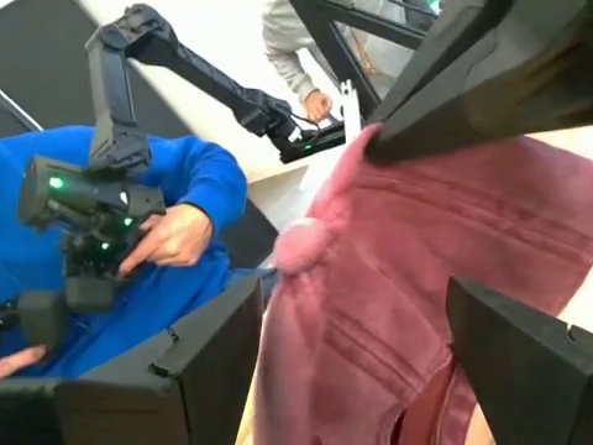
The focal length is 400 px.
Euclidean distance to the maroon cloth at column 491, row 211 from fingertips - 2.4in
